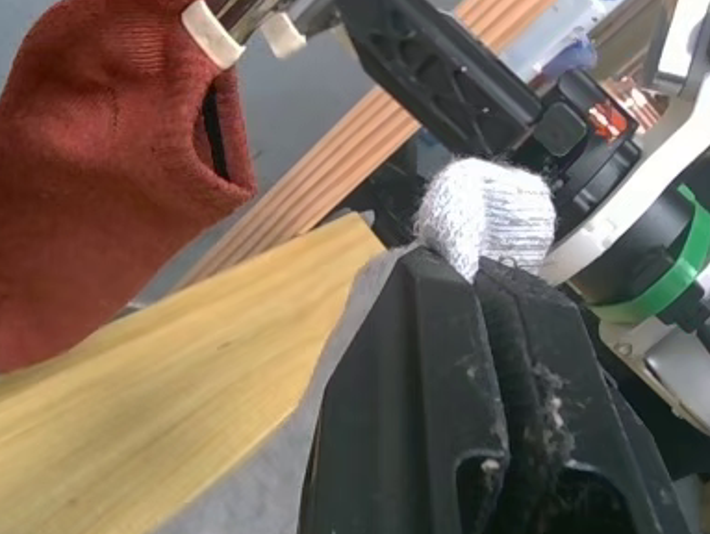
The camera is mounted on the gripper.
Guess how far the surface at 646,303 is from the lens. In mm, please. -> 219
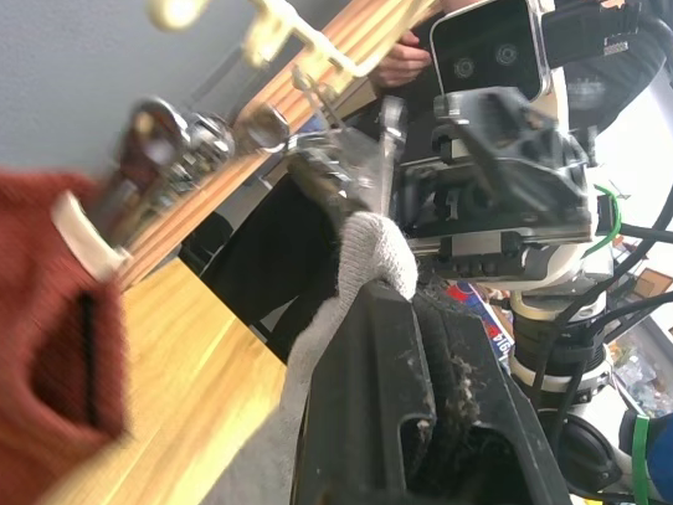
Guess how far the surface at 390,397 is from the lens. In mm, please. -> 62
